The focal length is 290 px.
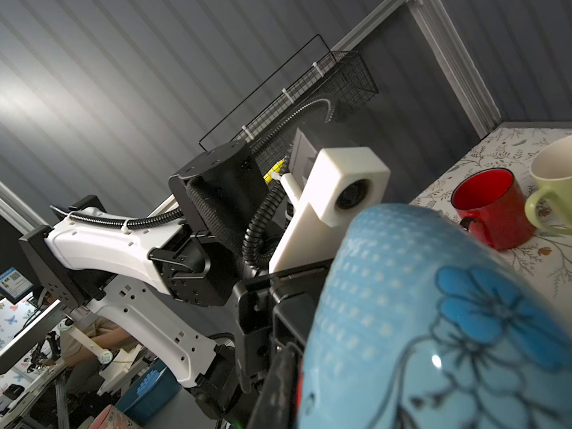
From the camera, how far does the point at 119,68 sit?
2.154 ft

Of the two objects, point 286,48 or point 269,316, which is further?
point 286,48

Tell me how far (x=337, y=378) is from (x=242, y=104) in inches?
27.13

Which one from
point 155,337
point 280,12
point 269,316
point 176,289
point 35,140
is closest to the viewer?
point 269,316

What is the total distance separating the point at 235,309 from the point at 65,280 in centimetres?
35.1

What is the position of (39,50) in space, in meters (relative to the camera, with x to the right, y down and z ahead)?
(-0.525, -0.333, 0.642)

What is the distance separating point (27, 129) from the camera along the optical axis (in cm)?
68.6

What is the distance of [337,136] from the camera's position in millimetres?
133

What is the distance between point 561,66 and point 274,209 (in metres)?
0.609

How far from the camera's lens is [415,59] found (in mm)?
674

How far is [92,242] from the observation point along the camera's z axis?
13.60 inches

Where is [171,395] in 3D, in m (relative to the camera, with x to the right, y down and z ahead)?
(-0.307, 0.458, 0.826)

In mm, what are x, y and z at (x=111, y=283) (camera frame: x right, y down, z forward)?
(-250, 93, 440)

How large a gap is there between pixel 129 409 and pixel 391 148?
3.091 ft

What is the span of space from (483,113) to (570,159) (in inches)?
16.81

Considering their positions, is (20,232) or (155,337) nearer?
(155,337)

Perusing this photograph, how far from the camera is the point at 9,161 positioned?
2.311 feet

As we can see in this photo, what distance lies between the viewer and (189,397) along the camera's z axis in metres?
0.770

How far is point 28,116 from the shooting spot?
2.226 ft

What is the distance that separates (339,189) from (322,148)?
0.061 feet

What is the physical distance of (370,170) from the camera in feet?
0.429

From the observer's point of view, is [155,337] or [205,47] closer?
[155,337]

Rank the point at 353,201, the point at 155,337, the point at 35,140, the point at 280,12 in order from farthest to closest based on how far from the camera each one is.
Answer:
the point at 35,140 → the point at 280,12 → the point at 155,337 → the point at 353,201
